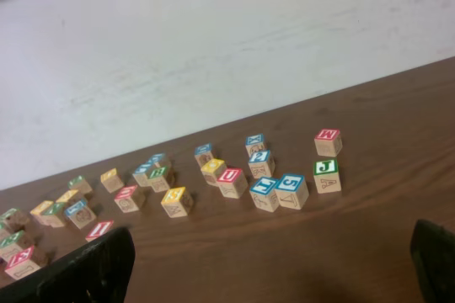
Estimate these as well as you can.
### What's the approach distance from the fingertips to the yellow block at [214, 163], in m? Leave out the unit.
0.309

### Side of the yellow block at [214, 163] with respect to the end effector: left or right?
left

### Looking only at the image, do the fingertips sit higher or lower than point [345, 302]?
higher

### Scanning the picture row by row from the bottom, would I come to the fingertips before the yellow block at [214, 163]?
yes

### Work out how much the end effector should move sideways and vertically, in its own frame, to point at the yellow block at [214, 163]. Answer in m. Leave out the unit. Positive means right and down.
[-0.085, 0.126]

